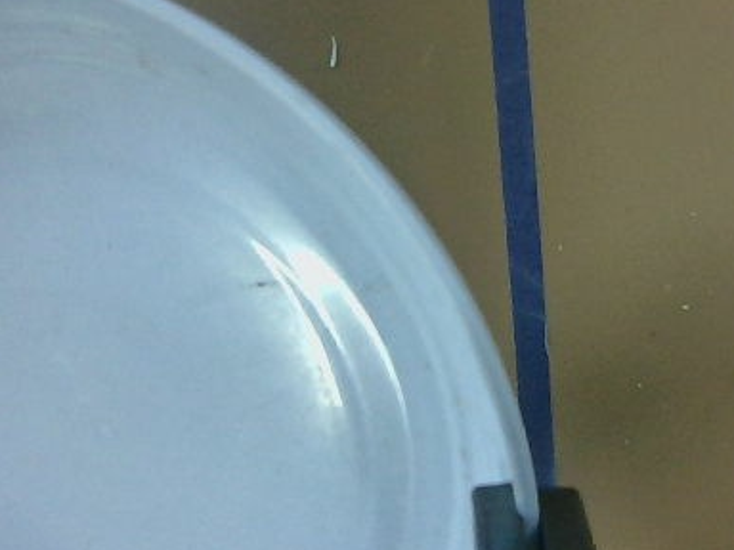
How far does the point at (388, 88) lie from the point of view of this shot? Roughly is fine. 25cm
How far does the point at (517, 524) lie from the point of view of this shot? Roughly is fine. 14cm
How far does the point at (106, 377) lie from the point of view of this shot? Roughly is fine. 19cm
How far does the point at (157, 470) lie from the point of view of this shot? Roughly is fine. 19cm
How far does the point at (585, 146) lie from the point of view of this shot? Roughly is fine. 24cm
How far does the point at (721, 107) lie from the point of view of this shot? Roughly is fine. 23cm
